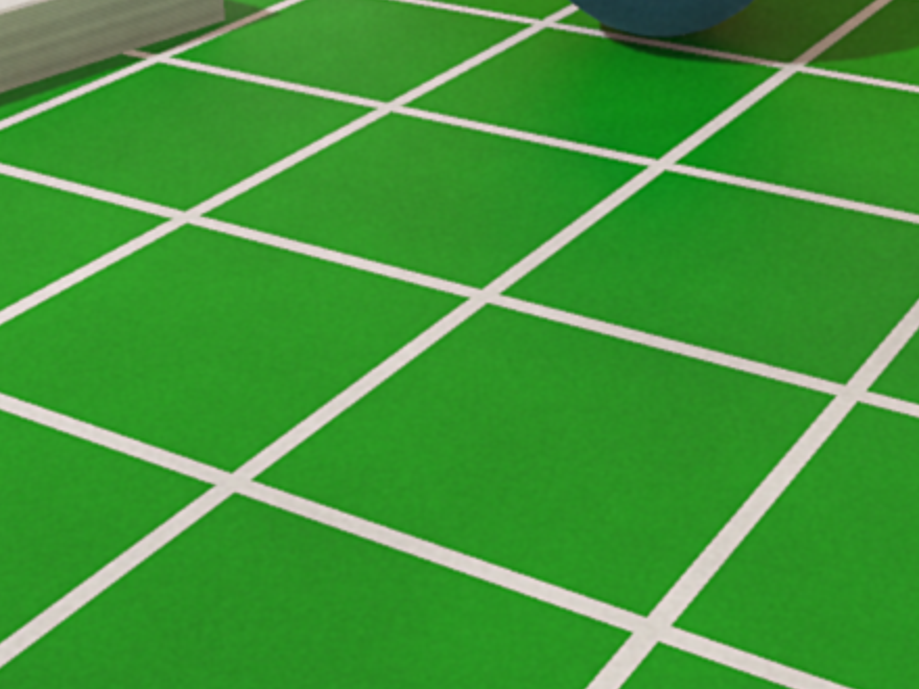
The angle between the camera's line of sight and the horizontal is 29 deg.
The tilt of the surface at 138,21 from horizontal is 90 deg.
